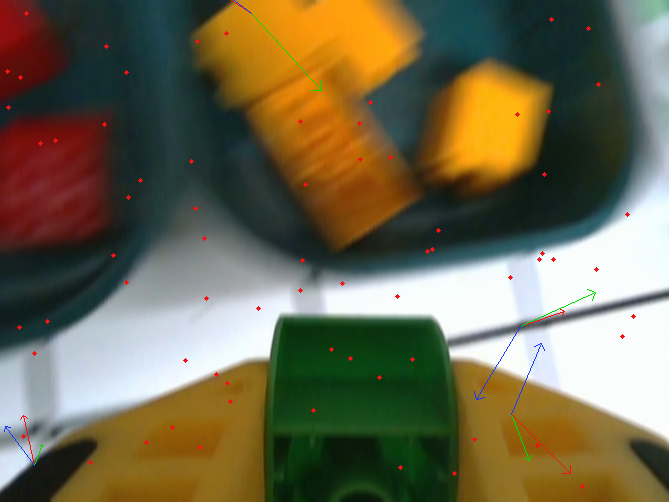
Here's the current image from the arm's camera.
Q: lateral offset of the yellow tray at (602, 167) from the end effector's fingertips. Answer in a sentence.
It comes to 3.7 inches right.

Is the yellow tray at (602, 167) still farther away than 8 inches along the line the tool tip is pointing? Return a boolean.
False

